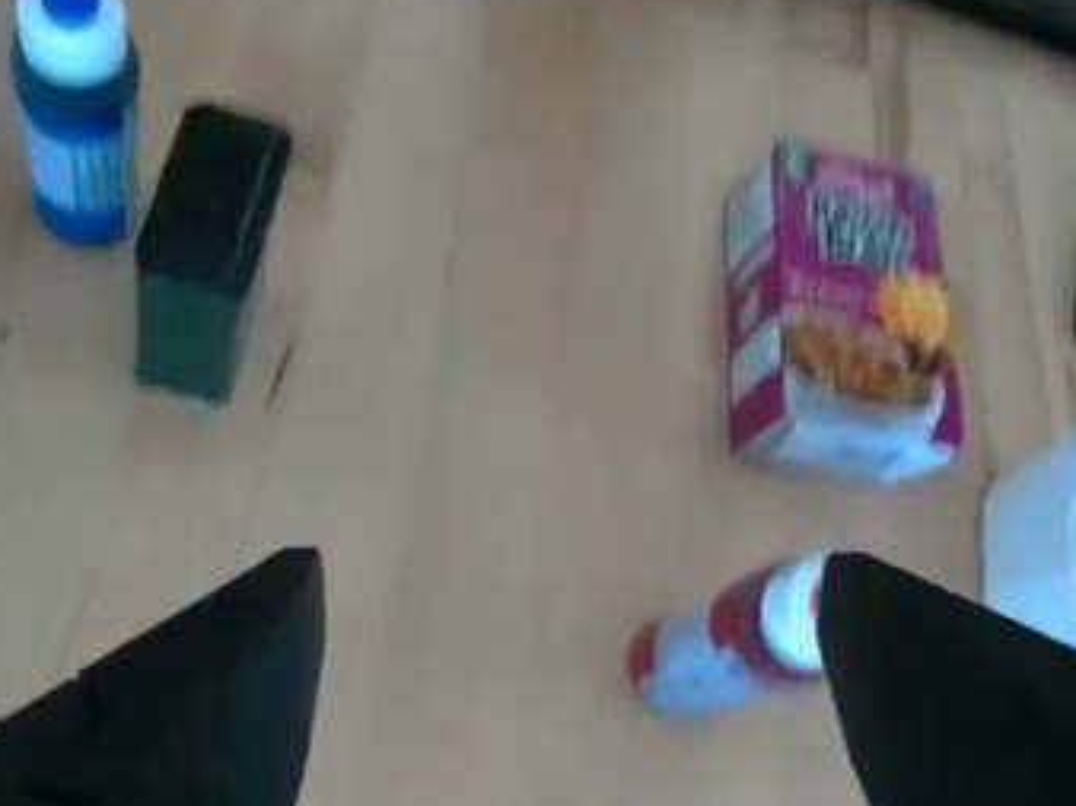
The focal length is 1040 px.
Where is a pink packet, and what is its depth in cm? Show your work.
Pixel: (842, 301)
Endpoints: (837, 149), (846, 477)
Apparent size = √((846 − 837)² + (477 − 149)²) = 328 px
True size ≈ 13.1 cm
Distance from the camera = focal length × true size ÷ apparent size = 1040 × 13.1 ÷ 328 = 41.5 cm
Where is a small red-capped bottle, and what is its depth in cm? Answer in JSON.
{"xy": [727, 635], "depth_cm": 29.1}
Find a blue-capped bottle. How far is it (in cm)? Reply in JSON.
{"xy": [71, 74], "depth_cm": 27.7}
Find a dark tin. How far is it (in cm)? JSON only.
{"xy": [211, 243], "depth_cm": 27.4}
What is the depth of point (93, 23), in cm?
27.2
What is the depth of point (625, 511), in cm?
37.1
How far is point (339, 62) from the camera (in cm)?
41.0
